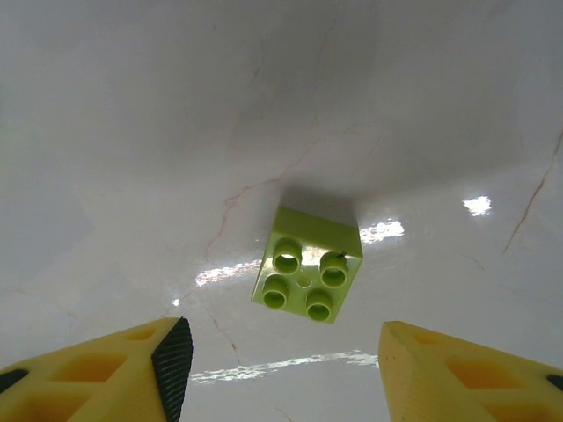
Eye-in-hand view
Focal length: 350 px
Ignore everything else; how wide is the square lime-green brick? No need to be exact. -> approx. 31 millimeters
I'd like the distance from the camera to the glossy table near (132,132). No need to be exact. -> approx. 123 millimeters
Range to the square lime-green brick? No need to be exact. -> approx. 116 millimeters
